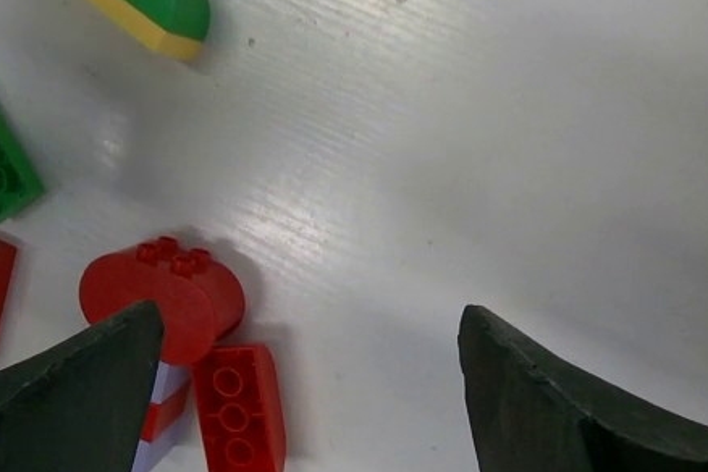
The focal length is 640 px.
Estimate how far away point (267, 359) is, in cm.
27.2
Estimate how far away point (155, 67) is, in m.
0.272
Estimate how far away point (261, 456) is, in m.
0.271
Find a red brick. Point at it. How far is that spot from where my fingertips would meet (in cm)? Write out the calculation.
Where the fingertips would meet: at (306, 320), depth ≈ 14.9 cm
Red brick: at (236, 414), depth ≈ 27.0 cm
Forward = object depth - fingertip depth = 27.0 - 14.9 = 12.1 cm
Right of the fingertips ≈ -3.4 cm
Down from the fingertips ≈ 5.5 cm
Straight-line distance = √(forward² + right² + down²) = √(12.1² + (-3.4)² + 5.5²) = 13.7 cm
